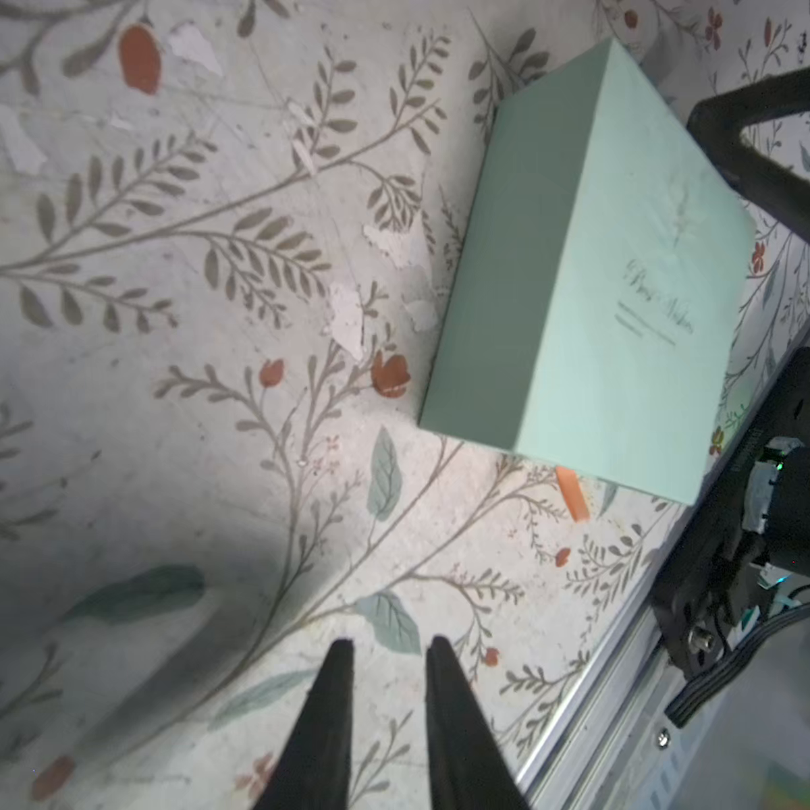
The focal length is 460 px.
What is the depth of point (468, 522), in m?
0.142
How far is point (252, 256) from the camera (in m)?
0.099
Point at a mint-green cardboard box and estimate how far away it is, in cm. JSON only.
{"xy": [587, 333], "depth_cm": 10.6}
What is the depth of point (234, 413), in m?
0.100
